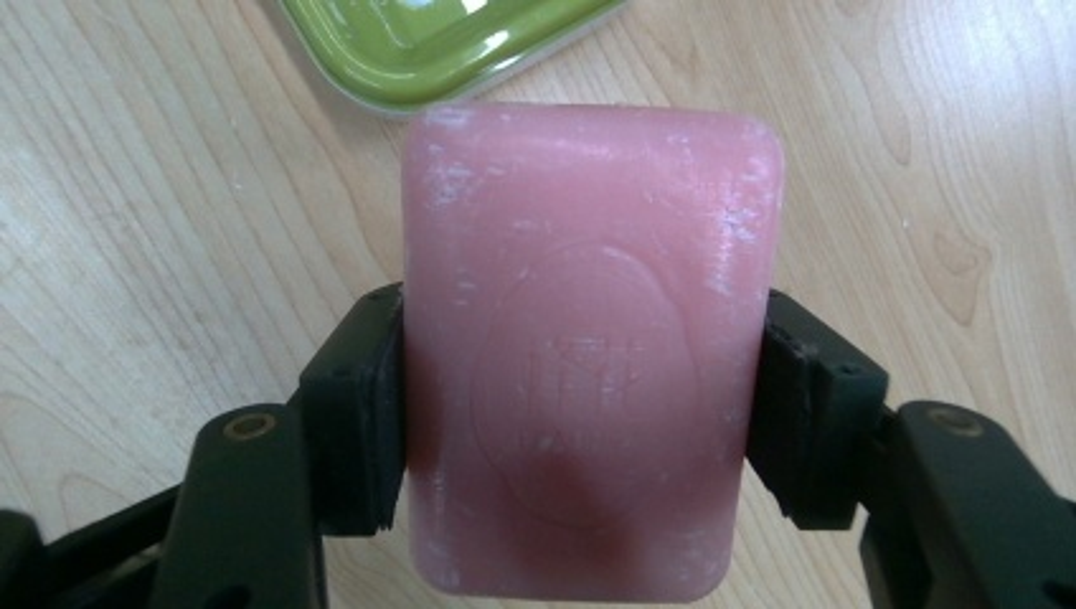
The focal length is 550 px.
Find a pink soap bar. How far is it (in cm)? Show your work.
Location: (592, 211)
Edges: (407, 349), (755, 357)
Size in the image = √((755 - 407)² + (357 - 349)²) = 348 px
Physical size ≈ 4.8 cm
Distance = focal length × physical size / size in the image = 550 × 4.8 / 348 = 7.6 cm
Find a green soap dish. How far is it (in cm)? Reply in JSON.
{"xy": [404, 52], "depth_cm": 12.7}
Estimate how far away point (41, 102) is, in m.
0.144
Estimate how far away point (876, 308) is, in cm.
19.0
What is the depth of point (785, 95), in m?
0.175
